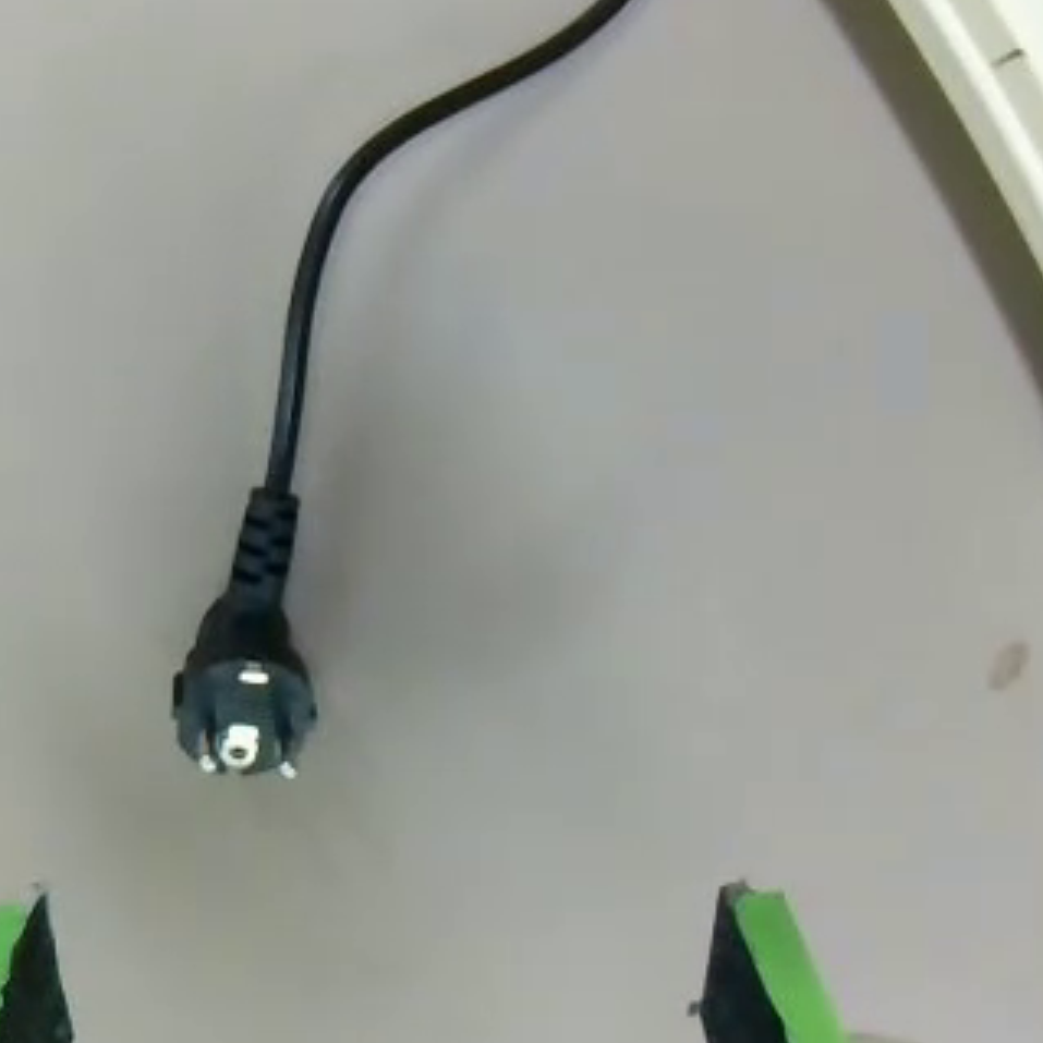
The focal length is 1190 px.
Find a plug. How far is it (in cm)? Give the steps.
Location: (240, 688)
Opposite edges: (245, 521), (245, 773)
Size in pixels = 773 − 521 = 252 px
Physical size ≈ 6.2 cm
Distance from the camera = focal length × physical size ÷ size in pixels = 1190 × 6.2 ÷ 252 = 29.3 cm
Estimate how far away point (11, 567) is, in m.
0.314
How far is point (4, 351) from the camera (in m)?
0.307
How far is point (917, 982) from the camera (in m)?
0.331
